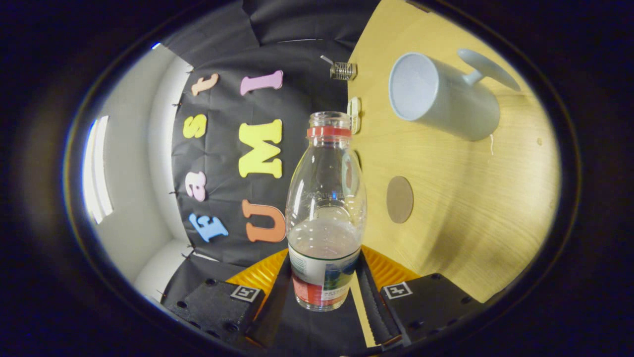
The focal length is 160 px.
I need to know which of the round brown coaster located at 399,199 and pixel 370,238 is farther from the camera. Pixel 370,238.
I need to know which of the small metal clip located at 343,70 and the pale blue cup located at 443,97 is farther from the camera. The small metal clip.
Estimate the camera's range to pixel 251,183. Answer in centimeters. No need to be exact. Approx. 91 centimeters.
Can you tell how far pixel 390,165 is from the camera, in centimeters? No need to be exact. Approx. 32 centimeters.
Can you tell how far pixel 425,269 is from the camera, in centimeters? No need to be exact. Approx. 18 centimeters.
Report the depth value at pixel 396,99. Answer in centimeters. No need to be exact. Approx. 12 centimeters.
